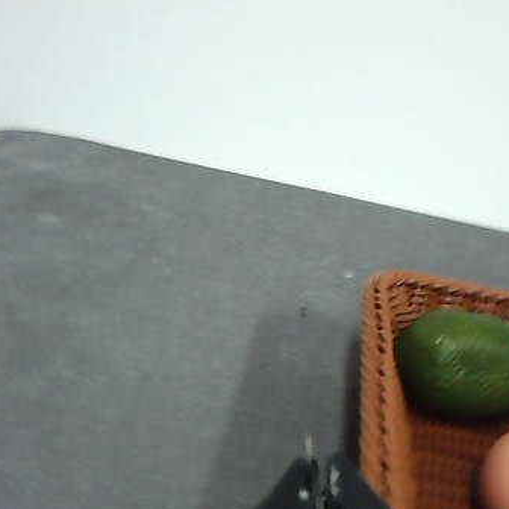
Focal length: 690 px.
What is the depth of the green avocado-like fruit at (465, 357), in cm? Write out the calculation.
True size: about 5.8 cm
Opposite edges: (465, 311), (465, 418)
Apparent size = 418 - 311 = 107 px
Distance = focal length * true size / apparent size = 690 * 5.8 / 107 = 37.4 cm
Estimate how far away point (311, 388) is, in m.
0.399
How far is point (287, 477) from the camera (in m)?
0.117
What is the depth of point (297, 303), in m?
0.493
